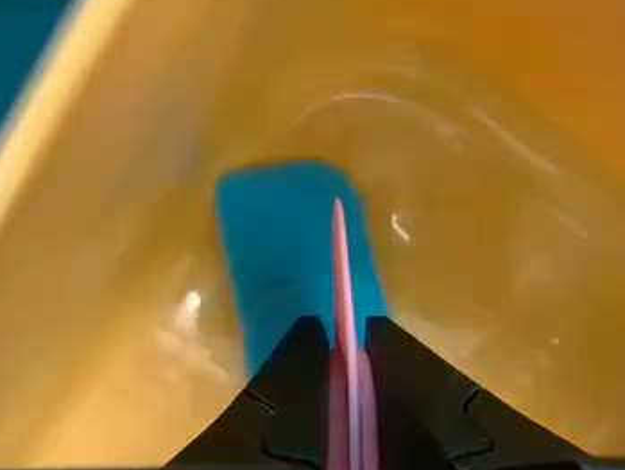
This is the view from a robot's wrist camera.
Query: If I'm looking through this camera, how far away is the spot at pixel x=534, y=406?
Result: Somewhere near 5.4 inches.
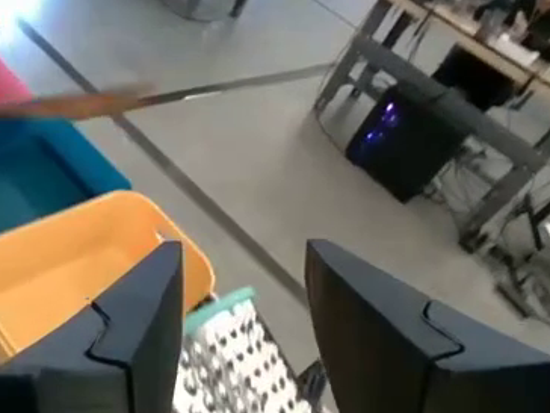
Query: If I'm looking through this camera, how far away is the spot at pixel x=383, y=9?
Result: Somewhere near 107.9 inches.
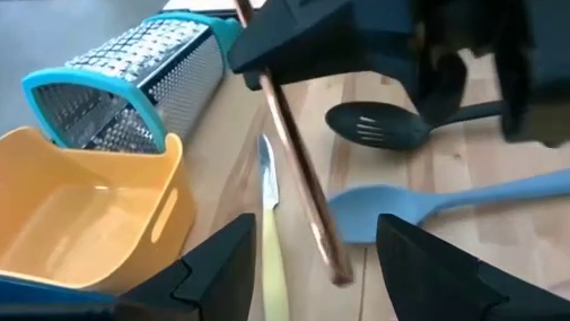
Query: If I'm looking through this camera, how far away is the spot at pixel x=11, y=40?
Result: Somewhere near 105.8 inches.
